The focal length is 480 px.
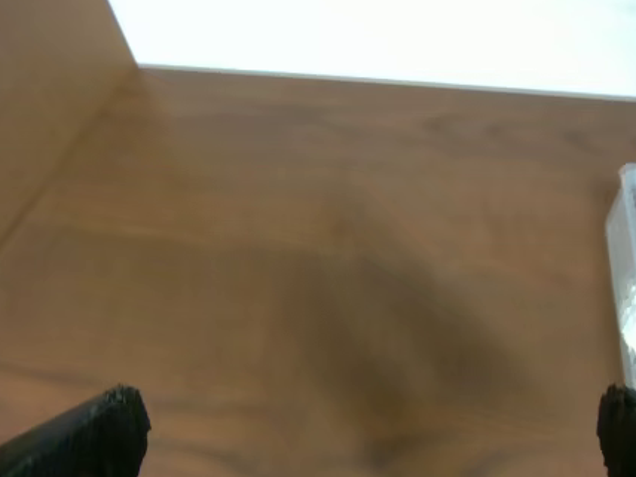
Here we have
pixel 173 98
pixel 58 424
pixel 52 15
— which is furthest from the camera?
pixel 173 98

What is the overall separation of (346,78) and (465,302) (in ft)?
1.437

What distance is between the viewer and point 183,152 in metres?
0.718

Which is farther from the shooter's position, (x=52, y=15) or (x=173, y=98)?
(x=173, y=98)

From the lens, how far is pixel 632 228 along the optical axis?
0.453m

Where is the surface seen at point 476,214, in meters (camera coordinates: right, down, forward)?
(0.199, -0.030, 0.590)

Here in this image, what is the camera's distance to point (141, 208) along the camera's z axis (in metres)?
0.661

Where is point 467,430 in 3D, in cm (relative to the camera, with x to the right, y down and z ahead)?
(14.1, 18.1, 44.0)

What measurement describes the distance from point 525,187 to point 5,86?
2.162 feet

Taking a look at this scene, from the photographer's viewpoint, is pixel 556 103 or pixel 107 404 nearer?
pixel 107 404

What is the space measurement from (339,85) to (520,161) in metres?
0.313

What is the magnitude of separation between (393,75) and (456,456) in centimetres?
56.5

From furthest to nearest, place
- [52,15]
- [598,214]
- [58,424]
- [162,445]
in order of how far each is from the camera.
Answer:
[52,15]
[598,214]
[162,445]
[58,424]

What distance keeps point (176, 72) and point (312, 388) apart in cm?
60.8

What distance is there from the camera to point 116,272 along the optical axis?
1.971 feet

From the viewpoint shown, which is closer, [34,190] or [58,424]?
[58,424]

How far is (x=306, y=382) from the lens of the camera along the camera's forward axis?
0.489 m

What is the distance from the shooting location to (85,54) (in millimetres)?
740

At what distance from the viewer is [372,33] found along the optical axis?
0.707m

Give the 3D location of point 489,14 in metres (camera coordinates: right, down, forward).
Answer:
(0.236, -0.309, 0.643)

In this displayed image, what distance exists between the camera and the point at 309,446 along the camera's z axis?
0.451 m

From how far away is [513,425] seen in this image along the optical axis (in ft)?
1.431

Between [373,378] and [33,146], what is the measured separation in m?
0.538
